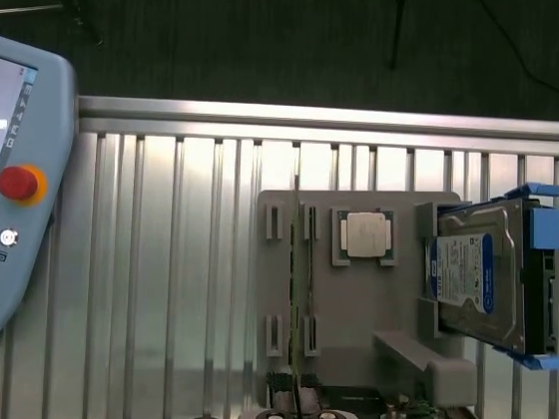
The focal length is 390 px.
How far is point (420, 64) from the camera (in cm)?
128.8
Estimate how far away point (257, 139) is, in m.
0.405
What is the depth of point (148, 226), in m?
0.396
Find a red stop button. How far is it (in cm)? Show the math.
Position in the image: (18, 185)
Edge pixels: (14, 200), (20, 166)
Size in pixels = sqrt((20 - 14)**2 + (200 - 166)**2) = 35 px
Physical size ~ 2.9 cm
Depth = focal length * physical size / size in pixels = 390 * 2.9 / 35 = 32.3 cm
